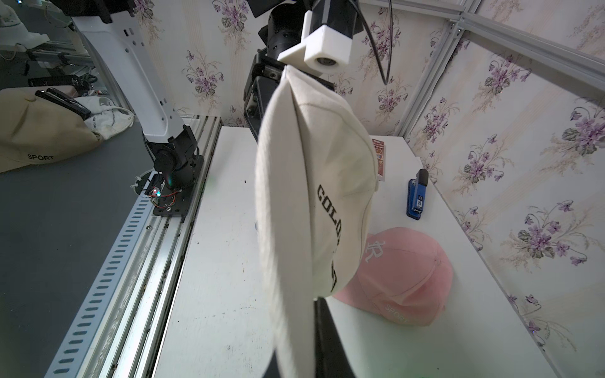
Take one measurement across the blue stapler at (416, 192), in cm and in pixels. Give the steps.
Real span ~ 14.6 cm
Opposite edges: (413, 218), (419, 169)
Span in the image = sqrt((419 - 413)**2 + (218 - 169)**2) = 49 px
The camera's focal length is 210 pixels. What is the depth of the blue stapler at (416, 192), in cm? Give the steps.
Depth = focal length * real span / span in the image = 210 * 14.6 / 49 = 62.6 cm
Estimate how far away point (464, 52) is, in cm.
65.6
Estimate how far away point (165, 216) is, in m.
0.489
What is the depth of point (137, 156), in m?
0.593
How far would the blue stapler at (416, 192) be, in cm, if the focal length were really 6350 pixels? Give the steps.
Depth = focal length * real span / span in the image = 6350 * 14.6 / 49 = 1892.0 cm
